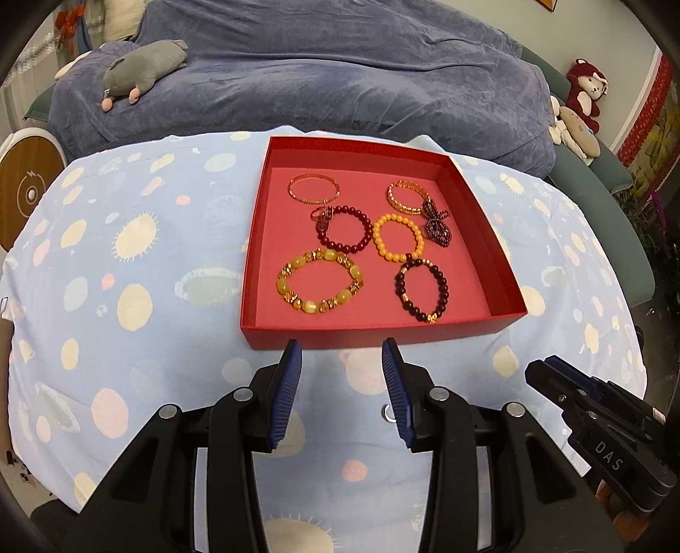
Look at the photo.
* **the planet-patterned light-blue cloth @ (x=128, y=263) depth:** 210 mm.
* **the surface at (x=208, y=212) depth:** 260 mm.
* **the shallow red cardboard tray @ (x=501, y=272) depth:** 232 mm.
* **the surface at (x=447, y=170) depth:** 321 mm.
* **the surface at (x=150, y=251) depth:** 222 mm.
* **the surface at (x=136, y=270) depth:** 209 mm.
